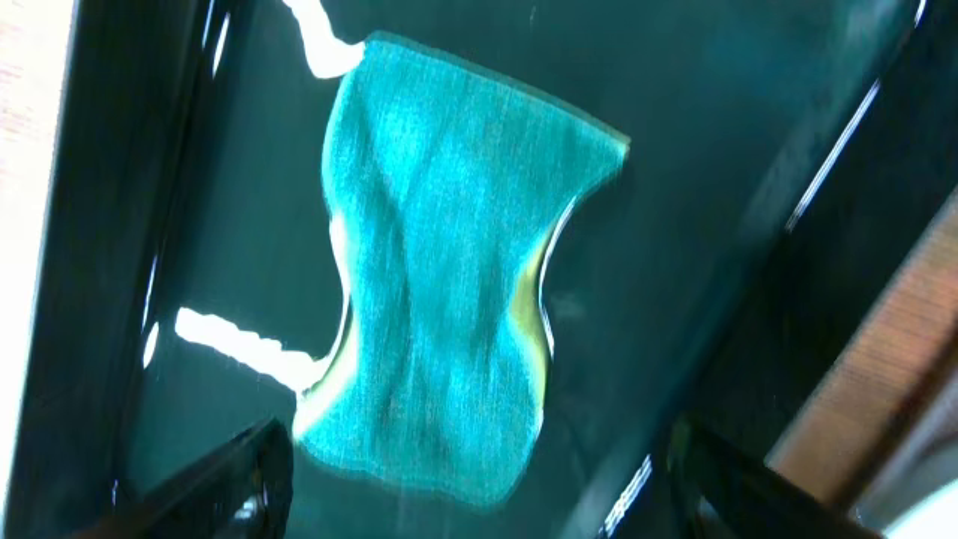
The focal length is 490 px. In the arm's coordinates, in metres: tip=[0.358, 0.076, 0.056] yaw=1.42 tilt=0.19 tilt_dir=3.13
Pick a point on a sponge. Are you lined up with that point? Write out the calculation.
Sponge: at (434, 256)
Where the gripper would land: (479, 364)
Offset right in the image ~ -0.012 m
Offset up in the image ~ 0.030 m
Image right, in the arm's axes = (cos(yaw), sin(yaw)) = (cos(1.42), sin(1.42)) = (0.150, 0.989)
Image up, in the arm's axes = (-sin(yaw), cos(yaw)) = (-0.989, 0.150)
Move = offset right * image right + offset up * image up = -0.012 * (0.150, 0.989) + 0.030 * (-0.989, 0.150) = (-0.031, -0.007) m
Goal = tip + move = (0.358, 0.076) + (-0.031, -0.007) = (0.327, 0.069) m
Length of the move = sqrt((-0.031)**2 + (-0.007)**2) = 0.032 m
Lined up (within 0.02 m)? 0.032 >= 0.02, so no
